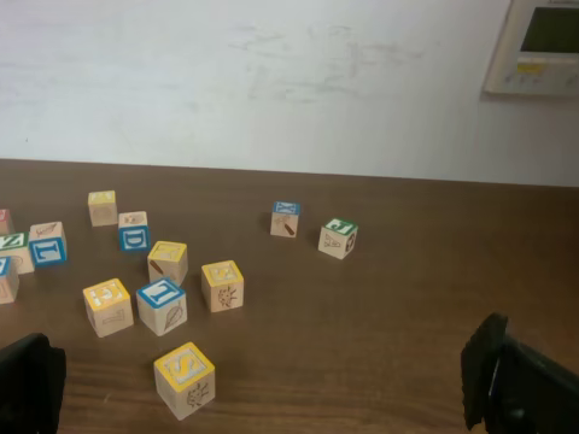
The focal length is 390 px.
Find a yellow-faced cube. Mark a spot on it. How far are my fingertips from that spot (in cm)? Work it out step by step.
Where the fingertips would meet: pixel (243, 359), depth: about 9.5 cm
Yellow-faced cube: pixel (183, 369), depth: about 25.7 cm
Forward = object depth - fingertip depth = 25.7 - 9.5 = 16.2 cm
Right of the fingertips: about -3.9 cm
Down from the fingertips: about 6.7 cm
Distance = sqrt(forward^2 + right^2 + down^2) = sqrt(16.2^2 + (-3.9)^2 + 6.7^2) = 18.0 cm
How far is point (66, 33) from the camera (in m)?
0.54
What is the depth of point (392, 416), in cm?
26.9
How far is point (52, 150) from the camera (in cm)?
63.2
